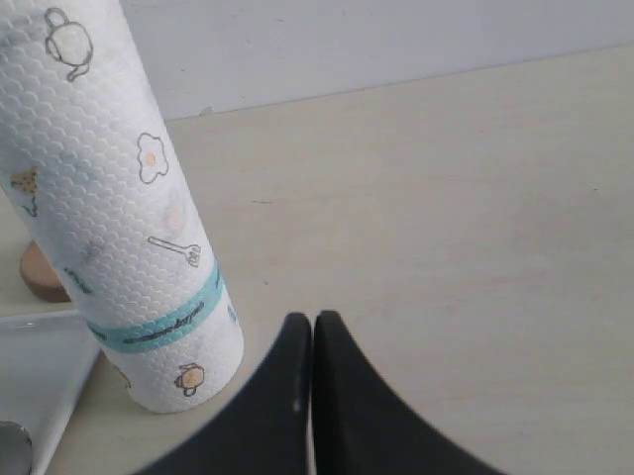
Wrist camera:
- side offset from the jaws to the tray near (40,367) (cm): 20 to the left
- forward gap from the gripper tips along the tool axis to the tray near (40,367) (cm): 20
- Own-frame vertical end effector shift toward the tray near (40,367): down
